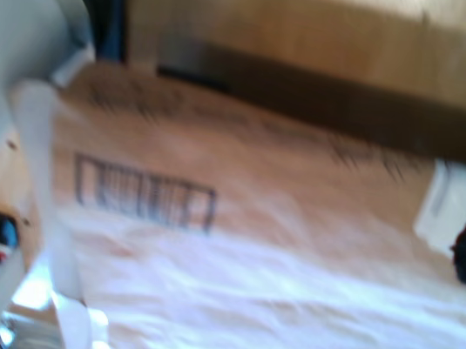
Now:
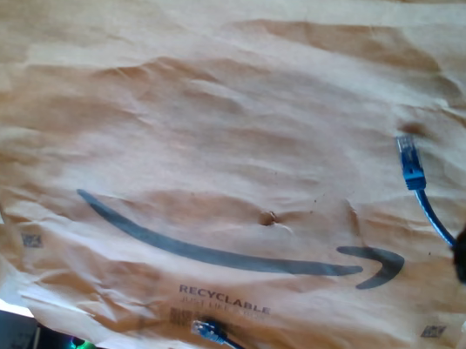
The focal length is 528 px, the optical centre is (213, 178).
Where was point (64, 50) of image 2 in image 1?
[228, 289]
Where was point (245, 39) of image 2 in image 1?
[400, 311]
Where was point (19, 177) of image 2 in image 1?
[137, 345]
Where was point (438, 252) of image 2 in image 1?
out of view
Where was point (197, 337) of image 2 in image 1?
out of view
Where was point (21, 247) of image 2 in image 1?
out of view
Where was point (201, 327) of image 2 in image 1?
out of view
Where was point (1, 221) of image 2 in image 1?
out of view
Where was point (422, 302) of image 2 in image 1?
out of view
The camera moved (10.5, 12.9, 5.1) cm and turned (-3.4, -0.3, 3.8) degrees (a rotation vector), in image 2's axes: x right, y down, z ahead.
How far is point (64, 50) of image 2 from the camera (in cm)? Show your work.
In image 1: (228, 289)
Lens distortion: small
Corrected for the turn = (228, 289) rotated by (3.4, 0.3, -3.8) degrees = (237, 255)
Parallax in y = 255 - 50 = 205 px
Pixels from centre = 255 - 178 = 77 px
Depth = (focal length × move down - pixels from centre × move ahead) / parallax = (528 × 12.9 - 77 × 5.1) / 205 = (6811.2 - 392.7) / 205 = 6418.5 / 205 = 31.3 cm
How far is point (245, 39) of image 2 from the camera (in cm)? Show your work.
In image 1: (400, 311)
Lens distortion: small
Corrected for the turn = (400, 311) rotated by (3.4, 0.3, -3.8) degrees = (408, 266)
Parallax in y = 266 - 39 = 227 px
Pixels from centre = 266 - 178 = 88 px
Depth = (focal length × move down - pixels from centre × move ahead) / parallax = (528 × 12.9 - 88 × 5.1) / 227 = (6811.2 - 448.8) / 227 = 6362.4 / 227 = 28.0 cm
